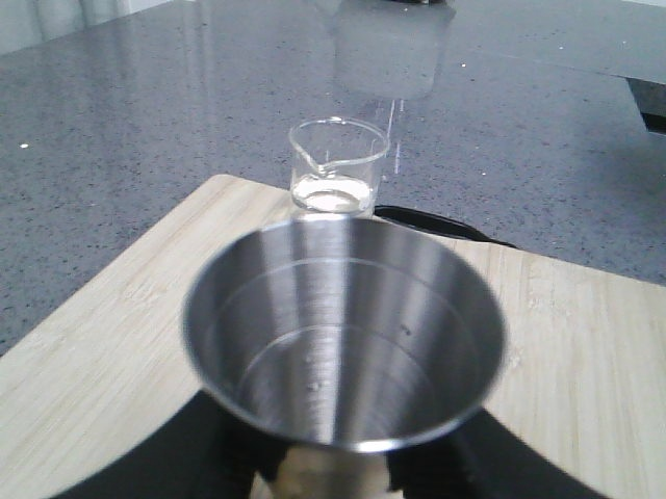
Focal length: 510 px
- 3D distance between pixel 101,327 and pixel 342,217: 16 cm
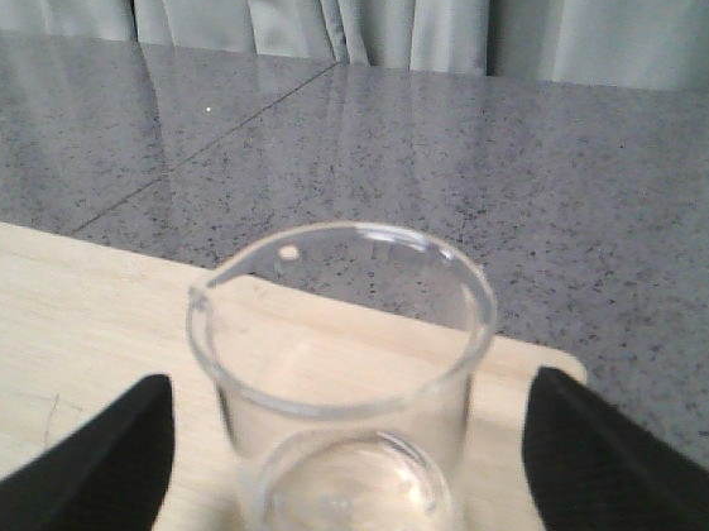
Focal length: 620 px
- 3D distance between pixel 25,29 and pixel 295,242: 63 cm
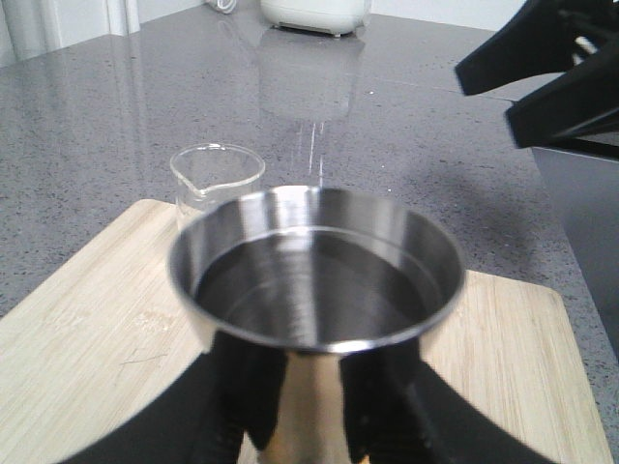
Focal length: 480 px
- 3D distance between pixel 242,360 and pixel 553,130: 22 cm
